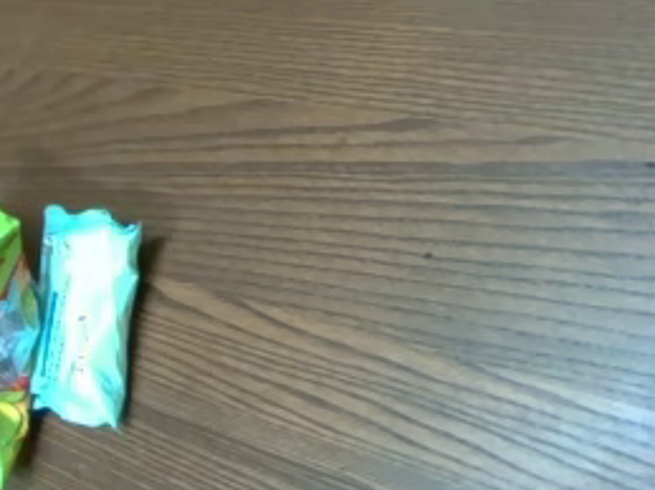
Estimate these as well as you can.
If I'm looking through this camera, how far away is the point at (466, 236) in metres? -> 0.425 meters.
Camera-to-point at (251, 430) range in metres? -> 0.449 meters.
depth of the point at (380, 203)
(Unit: metres) -> 0.448 meters.
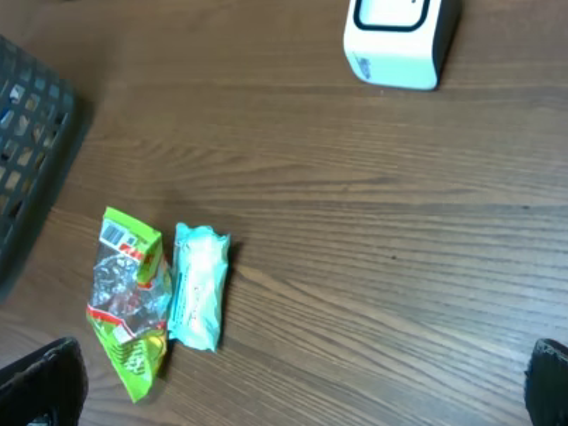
If I'm looking through this camera, how far away is the point at (539, 155) in metres? -> 0.367 meters.
Camera-to-point at (540, 257) range in metres? -> 0.347 meters.
depth of the point at (243, 126)
(Unit: metres) -> 0.545 meters.
